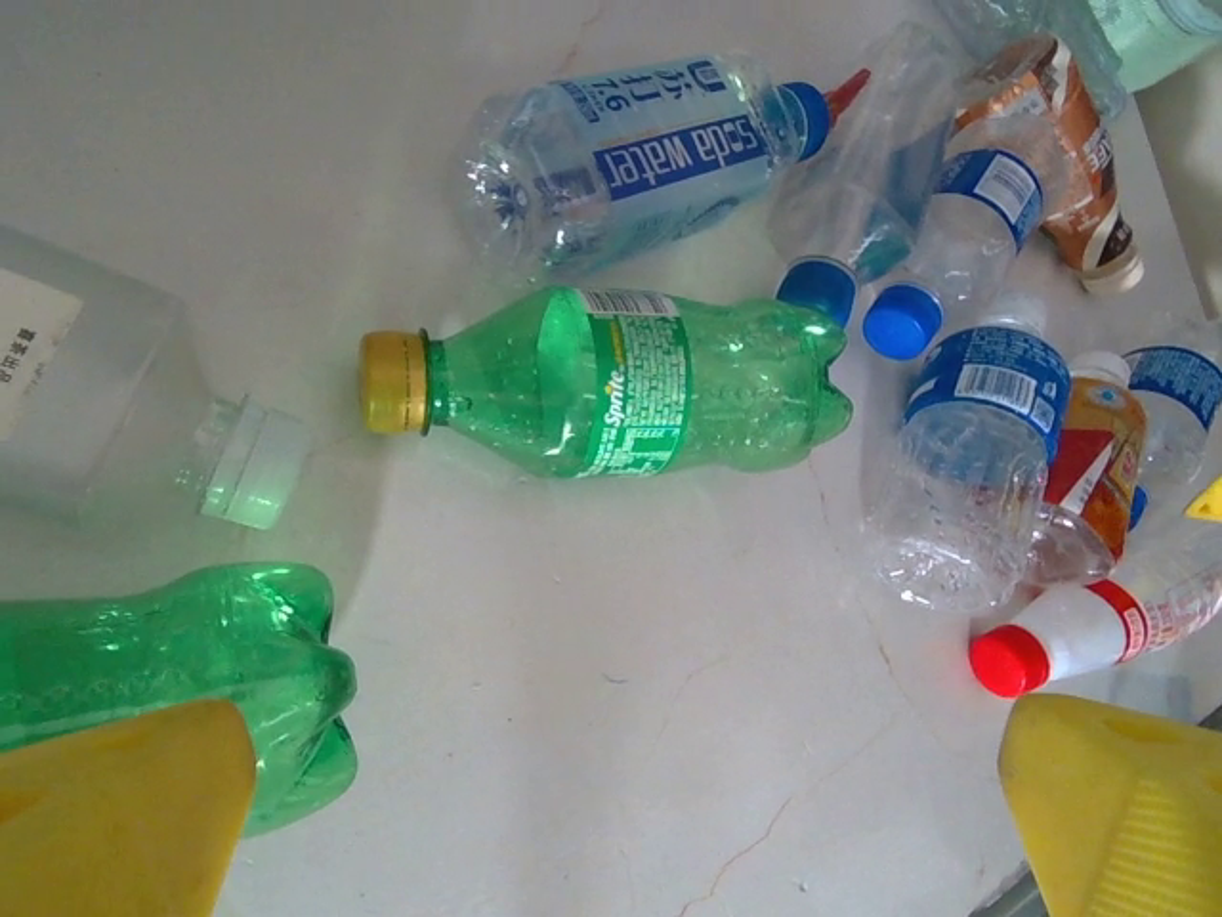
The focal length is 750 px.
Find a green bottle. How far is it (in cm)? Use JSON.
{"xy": [579, 383], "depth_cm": 21.5}
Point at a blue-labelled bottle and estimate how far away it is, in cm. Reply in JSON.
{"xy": [587, 170], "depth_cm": 22.7}
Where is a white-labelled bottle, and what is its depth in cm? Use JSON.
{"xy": [117, 428], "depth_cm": 15.7}
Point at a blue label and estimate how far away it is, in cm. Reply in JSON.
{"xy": [1003, 367], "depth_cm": 31.8}
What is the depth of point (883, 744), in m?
0.317
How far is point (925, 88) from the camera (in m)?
0.338
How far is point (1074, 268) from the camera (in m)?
0.460
